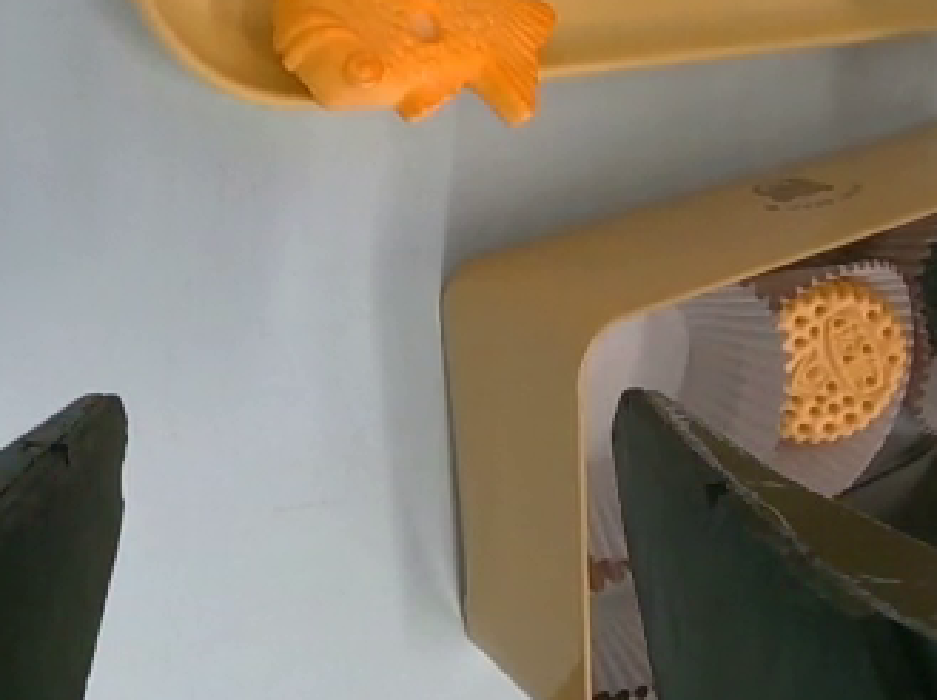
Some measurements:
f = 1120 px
Operator: If the image is turned a quarter turn clockwise, does the orange fish-shaped snack at pixel (411, 29) end up higher or lower than the orange cookie at pixel (844, 354)?
[A] higher [B] lower
Robot: A
Operator: From the viewpoint of someone looking back toward the camera, is the orange cookie at pixel (844, 354) right of the orange fish-shaped snack at pixel (411, 29)?
[A] no [B] yes
Robot: A
